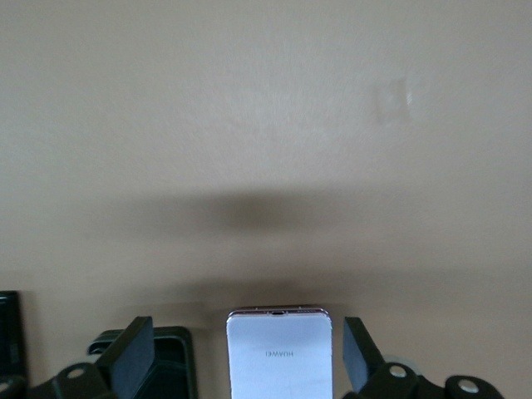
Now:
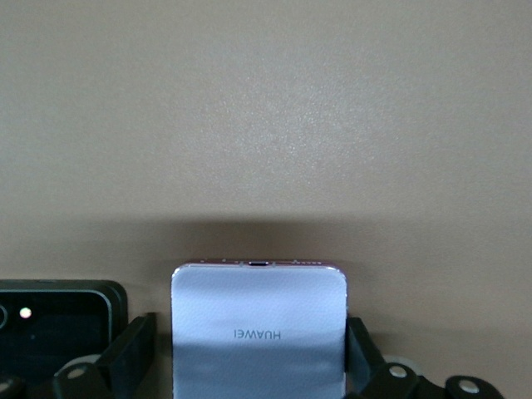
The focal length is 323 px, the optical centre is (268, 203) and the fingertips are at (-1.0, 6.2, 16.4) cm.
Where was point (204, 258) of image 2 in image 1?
[244, 306]
